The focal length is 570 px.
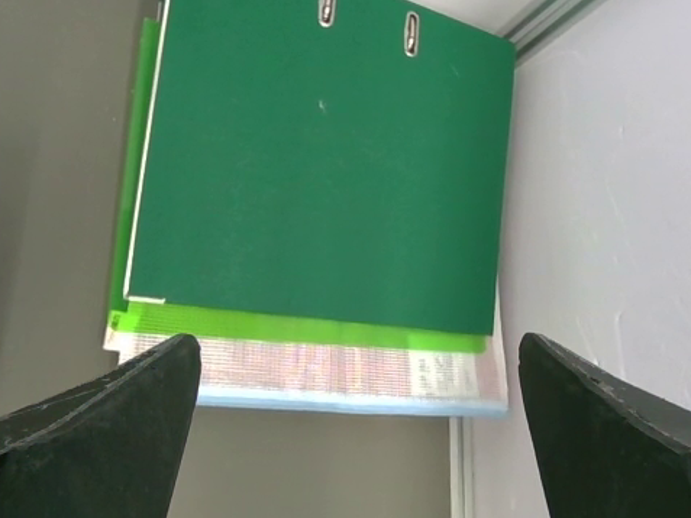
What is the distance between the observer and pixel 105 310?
1.290 feet

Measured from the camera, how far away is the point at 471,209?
515mm

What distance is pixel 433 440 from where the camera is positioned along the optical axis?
48.2cm

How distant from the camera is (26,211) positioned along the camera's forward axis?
38.7 centimetres

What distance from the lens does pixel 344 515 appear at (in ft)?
1.411

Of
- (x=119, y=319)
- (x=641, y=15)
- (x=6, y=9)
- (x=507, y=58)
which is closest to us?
(x=119, y=319)

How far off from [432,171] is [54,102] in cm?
29.8

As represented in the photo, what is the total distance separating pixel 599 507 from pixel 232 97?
38.5cm

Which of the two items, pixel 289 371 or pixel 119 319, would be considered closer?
pixel 119 319

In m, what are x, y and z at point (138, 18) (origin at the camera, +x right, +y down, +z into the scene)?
(-0.164, -0.192, 0.459)

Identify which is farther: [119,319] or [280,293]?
[280,293]

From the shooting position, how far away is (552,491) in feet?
0.392

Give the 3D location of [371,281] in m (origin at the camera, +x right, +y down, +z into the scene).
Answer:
(0.022, 0.018, 0.465)

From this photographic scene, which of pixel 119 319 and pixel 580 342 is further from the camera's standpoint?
pixel 580 342

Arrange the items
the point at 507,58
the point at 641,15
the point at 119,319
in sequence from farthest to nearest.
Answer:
the point at 507,58 → the point at 641,15 → the point at 119,319

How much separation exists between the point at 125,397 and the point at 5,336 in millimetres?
314

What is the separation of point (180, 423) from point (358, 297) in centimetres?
32.9

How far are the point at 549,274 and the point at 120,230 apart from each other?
1.143 feet

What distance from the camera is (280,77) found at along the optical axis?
439 mm

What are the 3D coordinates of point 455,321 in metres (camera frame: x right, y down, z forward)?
(0.098, 0.056, 0.500)

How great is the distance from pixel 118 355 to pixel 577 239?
0.368m

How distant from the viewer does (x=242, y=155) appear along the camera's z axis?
42.3cm

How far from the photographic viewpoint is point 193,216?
1.332ft
